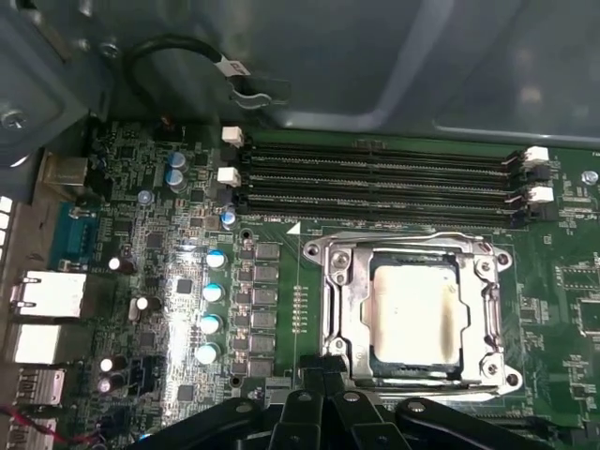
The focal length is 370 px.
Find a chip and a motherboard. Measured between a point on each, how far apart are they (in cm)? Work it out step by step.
Chip: pixel (267, 250), depth ~ 17.2 cm
Motherboard: pixel (209, 232), depth ~ 18.0 cm
Gap in the image plane ~ 3.0 cm
Depth gap = 18.0 - 17.2 = 0.8 cm
Distance = sqrt(gap in the image plane**2 + depth gap**2) = sqrt(3.0**2 + 0.8**2) = 3.1 cm
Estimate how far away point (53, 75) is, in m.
0.119
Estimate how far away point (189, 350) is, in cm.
16.7
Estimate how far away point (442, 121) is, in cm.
18.5
